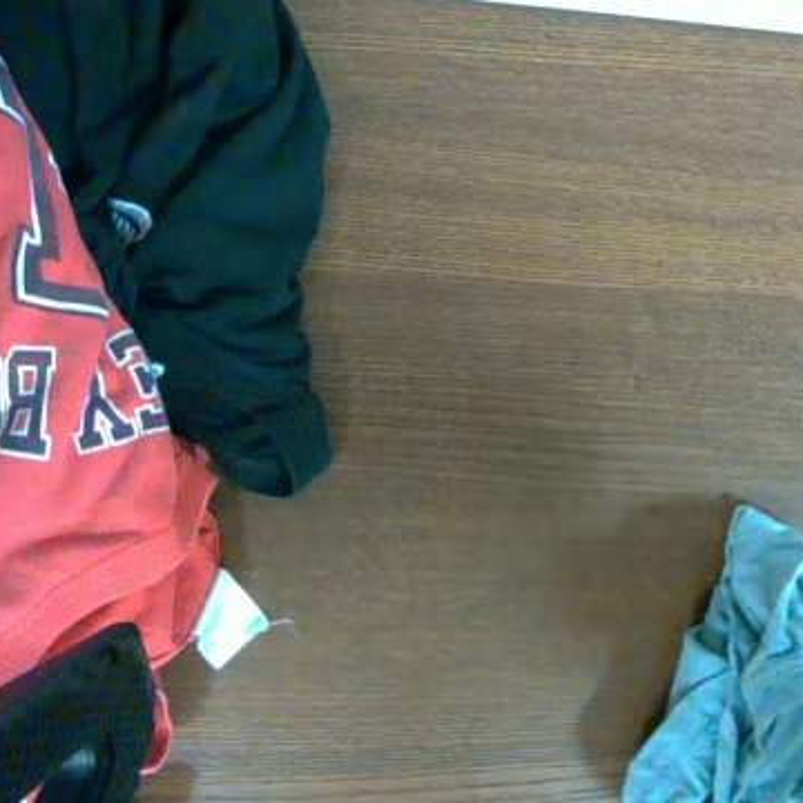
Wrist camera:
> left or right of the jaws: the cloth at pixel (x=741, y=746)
Right.
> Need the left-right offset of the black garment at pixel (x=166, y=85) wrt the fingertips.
Left by 13.9 cm.
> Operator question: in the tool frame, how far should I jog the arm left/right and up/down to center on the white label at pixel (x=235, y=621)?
Left by 12.1 cm and down by 17.1 cm.
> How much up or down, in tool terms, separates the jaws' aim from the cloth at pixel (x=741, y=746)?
Down by 21.7 cm.
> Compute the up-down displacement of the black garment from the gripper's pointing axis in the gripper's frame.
Up by 5.9 cm.
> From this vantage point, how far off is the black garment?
30.8 cm.
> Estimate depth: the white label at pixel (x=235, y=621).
34.2 cm.
